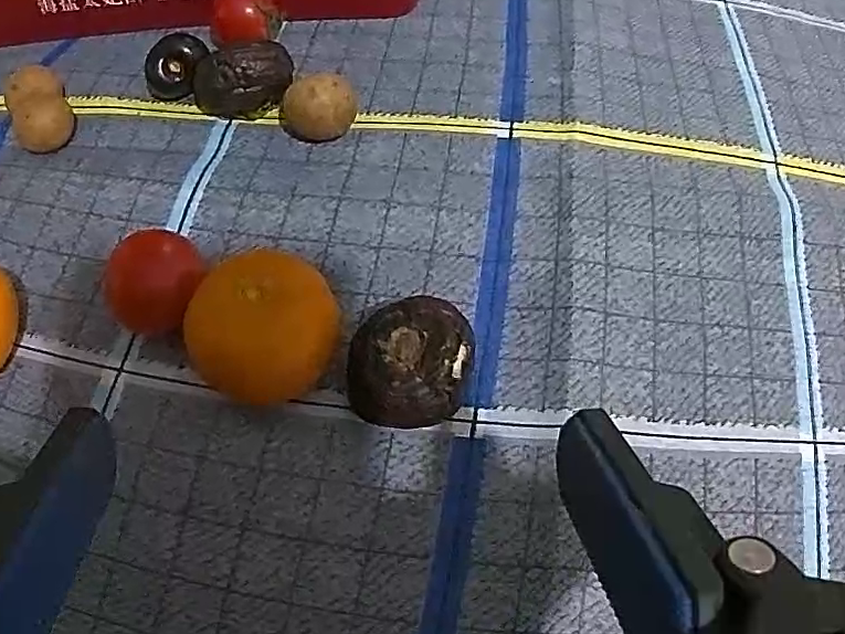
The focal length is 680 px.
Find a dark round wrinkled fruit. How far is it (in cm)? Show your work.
Position in the image: (409, 361)
Edges: (410, 297), (410, 428)
Size in pixels = 428 - 297 = 131 px
True size: about 3.3 cm
Distance from the camera = focal length * true size / size in pixels = 680 * 3.3 / 131 = 17.1 cm
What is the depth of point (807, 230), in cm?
19.8
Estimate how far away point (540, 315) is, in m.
0.19
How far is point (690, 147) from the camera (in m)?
0.23
